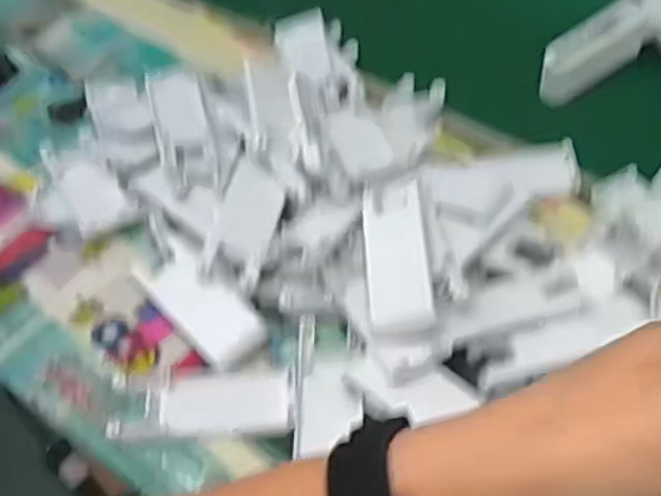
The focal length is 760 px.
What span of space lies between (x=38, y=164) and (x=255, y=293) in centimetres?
21.3

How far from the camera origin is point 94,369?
46.2 centimetres

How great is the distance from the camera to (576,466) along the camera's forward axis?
0.707 ft

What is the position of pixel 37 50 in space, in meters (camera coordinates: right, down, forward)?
(-0.254, -0.171, 0.665)

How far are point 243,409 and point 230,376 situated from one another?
0.085 feet

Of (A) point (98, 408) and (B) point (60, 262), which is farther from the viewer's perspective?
(B) point (60, 262)

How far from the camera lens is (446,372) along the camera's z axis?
16.64 inches

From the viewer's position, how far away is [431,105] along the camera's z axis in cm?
57.4

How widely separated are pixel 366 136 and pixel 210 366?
196 millimetres

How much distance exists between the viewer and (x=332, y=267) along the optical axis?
18.95 inches

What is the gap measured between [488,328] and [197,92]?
0.292 m

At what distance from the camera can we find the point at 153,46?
2.148 ft

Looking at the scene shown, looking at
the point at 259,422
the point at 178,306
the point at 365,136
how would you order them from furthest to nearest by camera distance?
the point at 365,136 → the point at 178,306 → the point at 259,422

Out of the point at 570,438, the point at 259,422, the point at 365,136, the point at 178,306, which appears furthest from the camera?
the point at 365,136

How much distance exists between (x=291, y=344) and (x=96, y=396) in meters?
0.118

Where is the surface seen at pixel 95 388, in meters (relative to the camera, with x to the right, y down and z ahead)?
(-0.139, 0.083, 0.453)

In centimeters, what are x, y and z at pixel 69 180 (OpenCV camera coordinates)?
(-18.9, -4.9, 55.7)

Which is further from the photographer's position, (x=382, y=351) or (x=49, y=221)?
(x=49, y=221)

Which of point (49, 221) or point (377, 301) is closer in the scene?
point (377, 301)

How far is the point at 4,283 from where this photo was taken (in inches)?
20.17

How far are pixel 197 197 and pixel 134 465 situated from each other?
0.609 ft

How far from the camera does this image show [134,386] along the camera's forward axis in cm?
45.1

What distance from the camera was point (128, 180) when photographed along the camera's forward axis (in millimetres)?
542
